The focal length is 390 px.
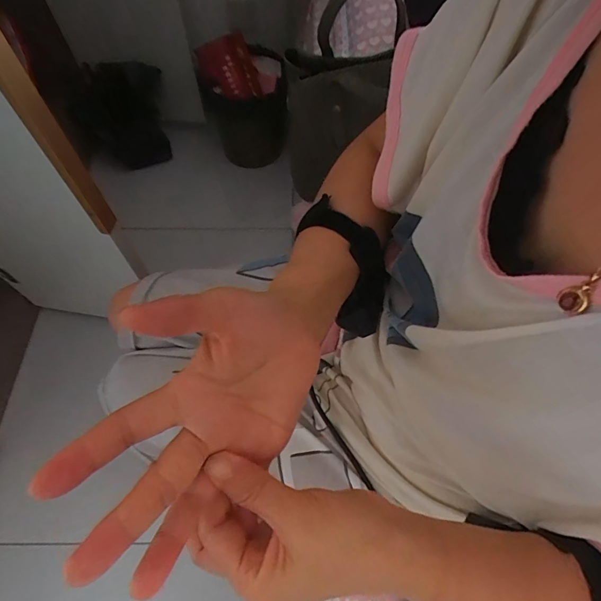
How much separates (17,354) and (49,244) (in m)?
0.424

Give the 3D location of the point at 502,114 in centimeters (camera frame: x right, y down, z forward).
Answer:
(11.1, -10.3, 21.7)

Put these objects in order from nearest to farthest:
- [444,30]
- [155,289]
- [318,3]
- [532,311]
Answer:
[532,311] → [444,30] → [155,289] → [318,3]

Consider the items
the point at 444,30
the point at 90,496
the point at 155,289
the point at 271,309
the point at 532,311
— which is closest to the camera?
the point at 532,311

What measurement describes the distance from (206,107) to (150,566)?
47.17 inches

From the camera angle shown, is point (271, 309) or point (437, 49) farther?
point (437, 49)

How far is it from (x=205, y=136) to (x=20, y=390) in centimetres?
87.2

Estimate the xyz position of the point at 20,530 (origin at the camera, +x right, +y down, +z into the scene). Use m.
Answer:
(-0.609, 0.502, 0.860)

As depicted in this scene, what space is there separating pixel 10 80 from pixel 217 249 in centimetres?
82.1

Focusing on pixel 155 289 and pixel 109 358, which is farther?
pixel 109 358

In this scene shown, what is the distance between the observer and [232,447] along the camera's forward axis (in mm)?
214

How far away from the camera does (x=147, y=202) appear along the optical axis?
144.1cm

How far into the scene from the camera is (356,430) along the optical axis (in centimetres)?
37.7

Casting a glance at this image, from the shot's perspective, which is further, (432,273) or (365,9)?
(365,9)

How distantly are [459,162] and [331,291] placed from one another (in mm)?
117

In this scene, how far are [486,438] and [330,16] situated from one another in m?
0.446

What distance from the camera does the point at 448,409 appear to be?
0.266 meters

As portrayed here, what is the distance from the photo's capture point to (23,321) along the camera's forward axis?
100.3 cm

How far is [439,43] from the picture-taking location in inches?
10.44

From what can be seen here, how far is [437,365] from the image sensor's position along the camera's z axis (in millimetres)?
264

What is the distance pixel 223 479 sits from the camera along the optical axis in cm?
20.6

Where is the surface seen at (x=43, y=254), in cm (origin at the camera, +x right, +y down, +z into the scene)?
(-54.7, -9.8, 83.9)

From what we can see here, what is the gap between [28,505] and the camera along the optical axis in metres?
0.888
